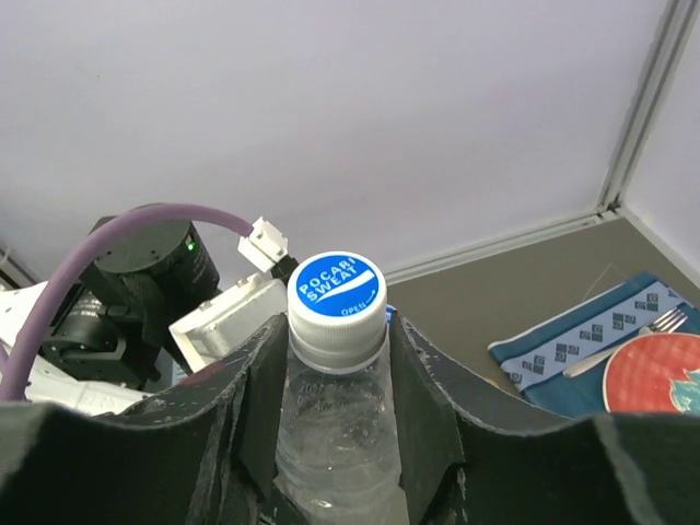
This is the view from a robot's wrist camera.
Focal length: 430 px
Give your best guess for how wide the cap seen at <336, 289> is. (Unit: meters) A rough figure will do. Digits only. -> 0.03
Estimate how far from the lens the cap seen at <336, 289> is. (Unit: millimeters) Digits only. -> 125
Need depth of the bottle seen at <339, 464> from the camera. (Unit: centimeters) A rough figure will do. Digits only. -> 15
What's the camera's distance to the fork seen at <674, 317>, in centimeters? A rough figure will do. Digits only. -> 62
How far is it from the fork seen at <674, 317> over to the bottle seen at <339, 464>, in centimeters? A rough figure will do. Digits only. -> 67
